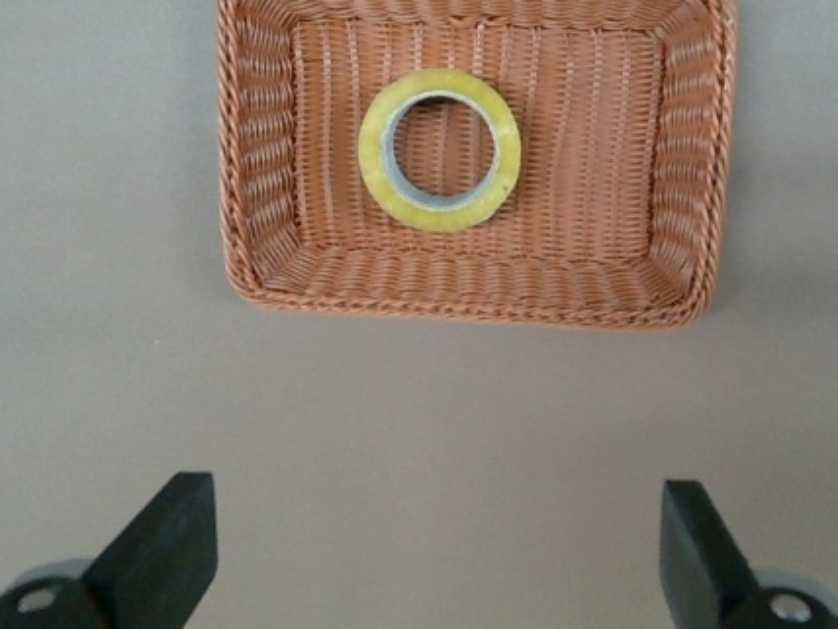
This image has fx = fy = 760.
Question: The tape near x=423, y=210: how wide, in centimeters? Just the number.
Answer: 11.2

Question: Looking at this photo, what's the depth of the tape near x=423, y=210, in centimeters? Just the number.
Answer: 53.7

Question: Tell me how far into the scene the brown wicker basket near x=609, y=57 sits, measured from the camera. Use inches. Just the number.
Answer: 21.9

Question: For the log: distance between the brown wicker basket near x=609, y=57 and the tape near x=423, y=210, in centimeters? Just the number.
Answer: 17.7

